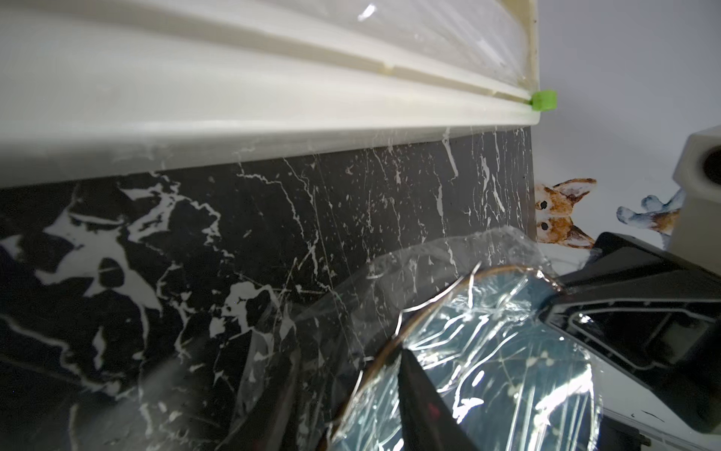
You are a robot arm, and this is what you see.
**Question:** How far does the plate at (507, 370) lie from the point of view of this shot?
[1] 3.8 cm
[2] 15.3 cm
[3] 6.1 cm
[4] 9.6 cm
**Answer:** 2

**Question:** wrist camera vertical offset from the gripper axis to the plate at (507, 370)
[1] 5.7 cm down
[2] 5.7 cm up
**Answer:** 1

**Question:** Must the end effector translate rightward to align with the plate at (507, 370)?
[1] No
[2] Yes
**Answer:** 2

